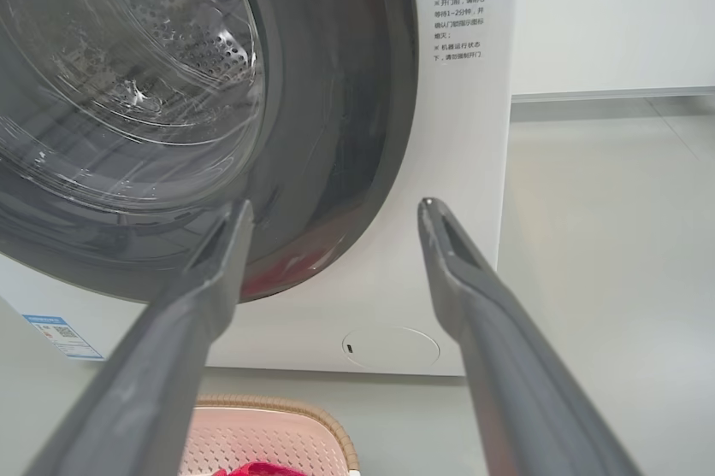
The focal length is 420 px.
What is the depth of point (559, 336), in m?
0.551
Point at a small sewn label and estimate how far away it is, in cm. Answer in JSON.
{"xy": [456, 2], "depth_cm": 24.7}
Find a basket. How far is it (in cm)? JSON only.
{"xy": [251, 427], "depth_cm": 41.7}
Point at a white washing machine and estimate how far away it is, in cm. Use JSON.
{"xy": [126, 43], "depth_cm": 34.2}
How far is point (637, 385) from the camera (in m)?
0.483
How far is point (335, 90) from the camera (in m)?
0.273
